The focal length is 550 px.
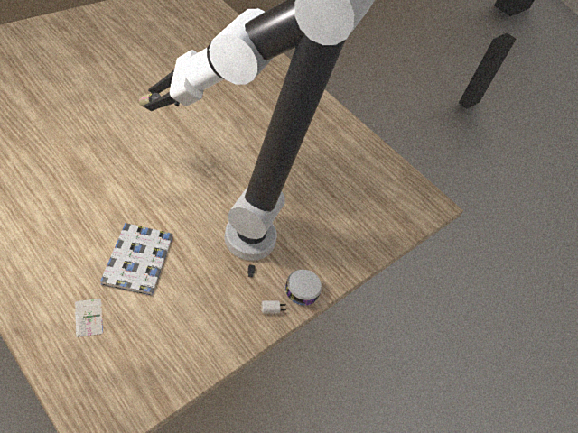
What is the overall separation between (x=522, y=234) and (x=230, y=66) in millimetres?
1930

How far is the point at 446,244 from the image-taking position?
2377mm

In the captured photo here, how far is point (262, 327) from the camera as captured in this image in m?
1.255

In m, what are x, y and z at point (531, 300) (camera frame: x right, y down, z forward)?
(0.995, 0.346, 2.271)

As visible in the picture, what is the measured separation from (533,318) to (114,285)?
1698mm

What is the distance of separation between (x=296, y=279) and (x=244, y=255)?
5.57 inches

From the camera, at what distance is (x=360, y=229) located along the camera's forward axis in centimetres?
149.3

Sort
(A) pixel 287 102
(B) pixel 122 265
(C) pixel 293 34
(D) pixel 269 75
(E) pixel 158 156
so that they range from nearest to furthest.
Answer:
(C) pixel 293 34 → (A) pixel 287 102 → (B) pixel 122 265 → (E) pixel 158 156 → (D) pixel 269 75

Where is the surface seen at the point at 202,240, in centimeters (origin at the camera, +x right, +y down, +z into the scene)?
(-21.4, 5.9, 137.4)

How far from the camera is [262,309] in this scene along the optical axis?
50.02 inches

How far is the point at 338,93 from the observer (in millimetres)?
2890

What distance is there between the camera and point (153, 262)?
4.238 ft

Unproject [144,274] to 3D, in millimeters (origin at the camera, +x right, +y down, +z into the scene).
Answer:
(-332, 133, 1268)

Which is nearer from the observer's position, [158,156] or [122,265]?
[122,265]

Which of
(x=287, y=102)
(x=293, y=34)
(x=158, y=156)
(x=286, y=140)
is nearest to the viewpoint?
(x=293, y=34)

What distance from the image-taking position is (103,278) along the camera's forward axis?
124.2 cm

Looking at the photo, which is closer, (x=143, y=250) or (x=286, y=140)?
(x=286, y=140)

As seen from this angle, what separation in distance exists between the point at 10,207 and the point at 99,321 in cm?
38.4

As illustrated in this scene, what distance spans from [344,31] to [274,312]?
67.3 cm

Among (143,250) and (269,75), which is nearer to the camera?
(143,250)

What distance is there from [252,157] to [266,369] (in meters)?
0.744

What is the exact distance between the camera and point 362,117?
9.195 ft

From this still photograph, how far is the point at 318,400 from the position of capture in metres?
1.837
